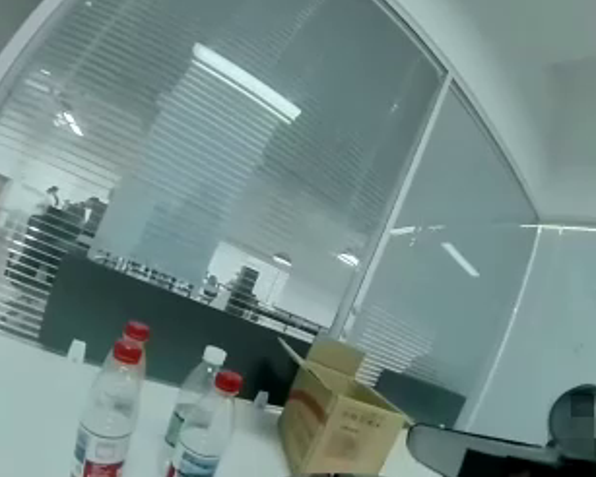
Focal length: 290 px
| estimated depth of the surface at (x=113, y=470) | 10 inches |
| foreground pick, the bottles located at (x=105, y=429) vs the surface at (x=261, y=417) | the bottles located at (x=105, y=429) |
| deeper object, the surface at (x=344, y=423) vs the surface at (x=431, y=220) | the surface at (x=431, y=220) |
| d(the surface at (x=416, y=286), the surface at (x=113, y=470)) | 47 inches |
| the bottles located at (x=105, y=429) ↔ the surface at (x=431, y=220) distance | 51 inches |
